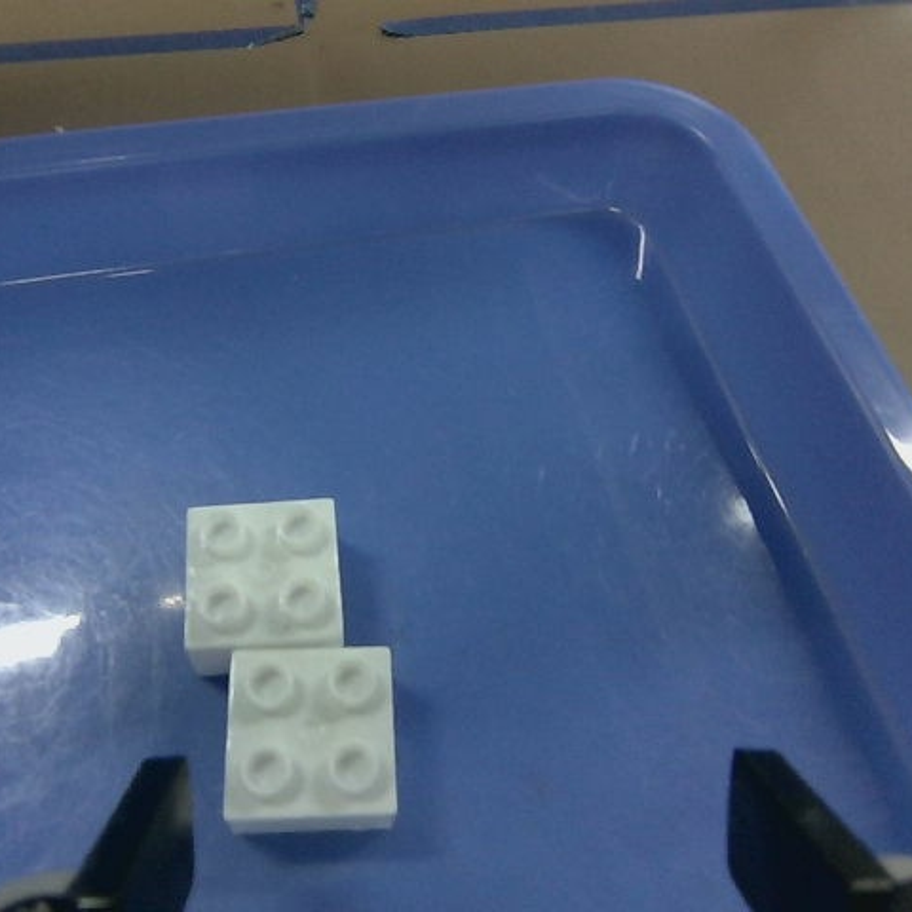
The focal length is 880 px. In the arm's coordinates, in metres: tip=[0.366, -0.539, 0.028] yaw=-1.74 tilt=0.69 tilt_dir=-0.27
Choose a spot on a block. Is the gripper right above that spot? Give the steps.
Block: at (312, 711)
Going straight down, the gripper lands at: (438, 805)
Error right in the picture ~ -0.026 m
Error up in the picture ~ 0.014 m
Picture right, in the arm's axes = (cos(yaw), sin(yaw)) = (cos(-1.74), sin(-1.74)) = (-0.168, -0.986)
Picture up, in the arm's axes = (-sin(yaw), cos(yaw)) = (0.986, -0.168)
Move = error right * picture right + error up * picture up = -0.026 * (-0.168, -0.986) + 0.014 * (0.986, -0.168) = (0.018, 0.023) m
New position = tip + move = (0.366, -0.539) + (0.018, 0.023) = (0.384, -0.516) m
Distance to move = sqrt(0.018**2 + 0.023**2) = 0.029 m
Lined up (within 0.02 m)? 0.029 >= 0.02, so no
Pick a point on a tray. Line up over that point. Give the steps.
Tray: at (662, 527)
Going straight down, the gripper lands at: (438, 805)
Error right in the picture ~ 0.058 m
Error up in the picture ~ 0.064 m
Picture right, in the arm's axes = (cos(yaw), sin(yaw)) = (cos(-1.74), sin(-1.74)) = (-0.168, -0.986)
Picture up, in the arm's axes = (-sin(yaw), cos(yaw)) = (0.986, -0.168)
Move = error right * picture right + error up * picture up = 0.058 * (-0.168, -0.986) + 0.064 * (0.986, -0.168) = (0.053, -0.068) m
New position = tip + move = (0.366, -0.539) + (0.053, -0.068) = (0.419, -0.607) m
Distance to move = sqrt(0.053**2 + (-0.068)**2) = 0.086 m
Lined up before the move (within 0.02 m)? 0.086 >= 0.02, so no
